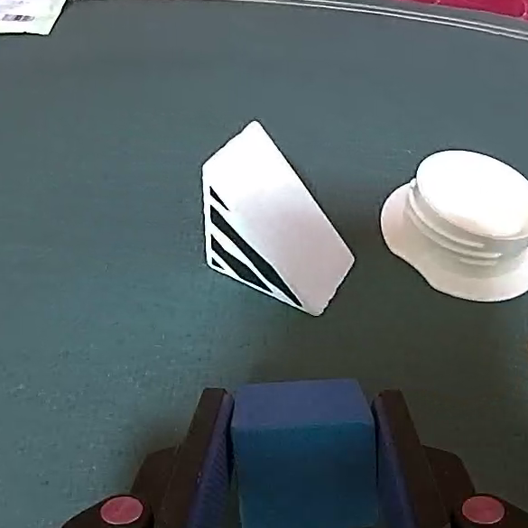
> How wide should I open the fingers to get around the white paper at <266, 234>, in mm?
40
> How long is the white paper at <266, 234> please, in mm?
60
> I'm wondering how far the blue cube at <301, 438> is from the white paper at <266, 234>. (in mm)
73
